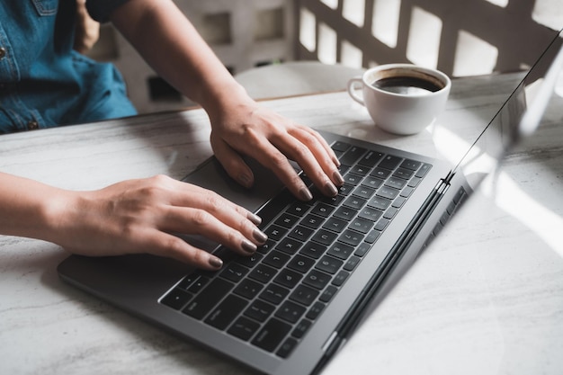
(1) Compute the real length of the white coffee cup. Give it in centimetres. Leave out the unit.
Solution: 11.0
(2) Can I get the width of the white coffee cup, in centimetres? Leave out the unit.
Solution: 7.8
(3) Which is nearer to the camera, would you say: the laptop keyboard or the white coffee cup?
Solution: laptop keyboard
